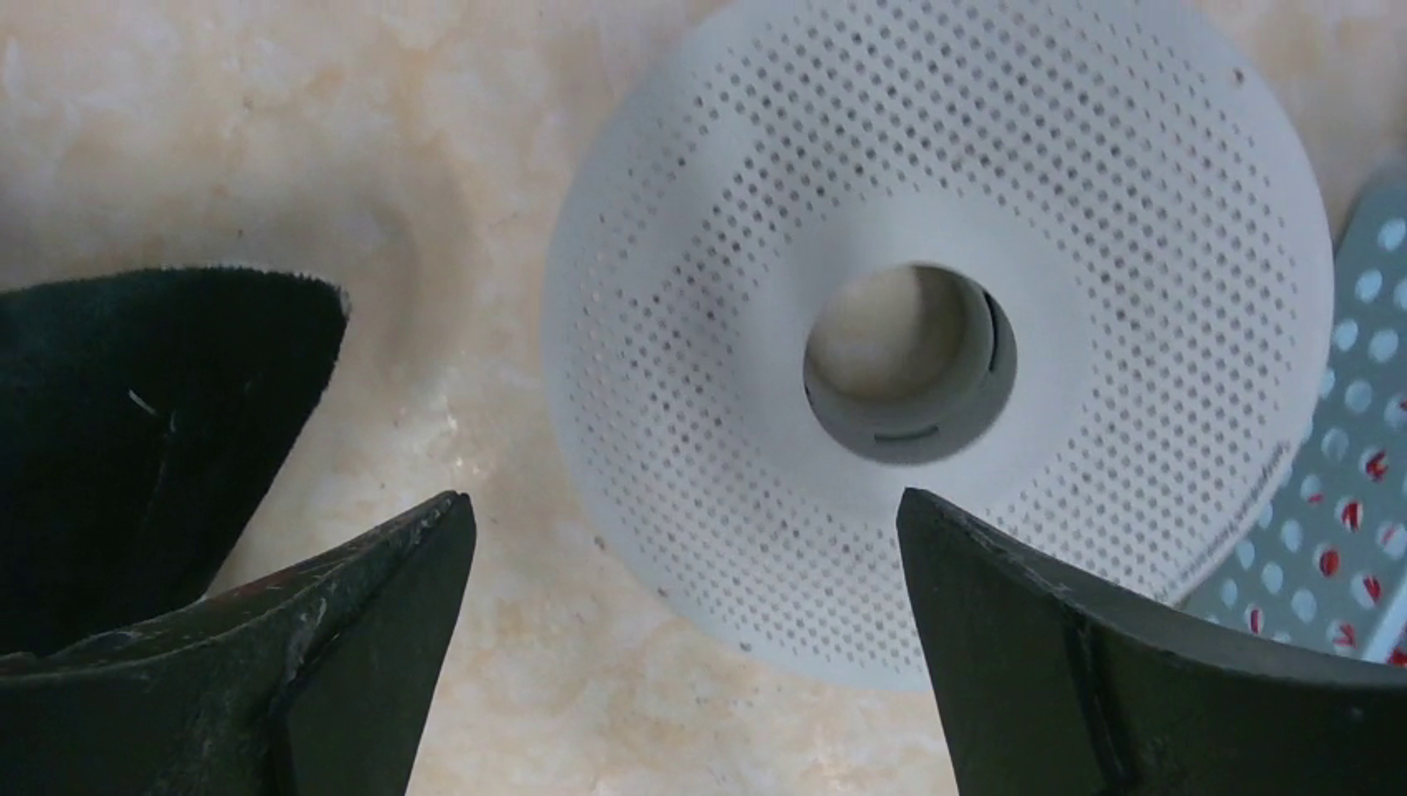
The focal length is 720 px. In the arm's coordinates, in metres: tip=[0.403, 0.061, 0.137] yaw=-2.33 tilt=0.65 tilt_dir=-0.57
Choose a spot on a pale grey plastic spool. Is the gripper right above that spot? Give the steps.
Pale grey plastic spool: pixel (1042, 145)
Going straight down, the gripper lands at: (714, 434)
Error right in the picture ~ 0.078 m
Error up in the picture ~ 0.075 m
Picture right, in the arm's axes = (cos(yaw), sin(yaw)) = (cos(-2.33), sin(-2.33)) = (-0.688, -0.725)
Picture up, in the arm's axes = (-sin(yaw), cos(yaw)) = (0.725, -0.688)
Move = error right * picture right + error up * picture up = 0.078 * (-0.688, -0.725) + 0.075 * (0.725, -0.688) = (0.001, -0.108) m
New position = tip + move = (0.403, 0.061) + (0.001, -0.108) = (0.404, -0.047) m
Distance to move = sqrt(0.001**2 + (-0.108)**2) = 0.108 m
Lined up (within 0.02 m)? 0.108 >= 0.02, so no
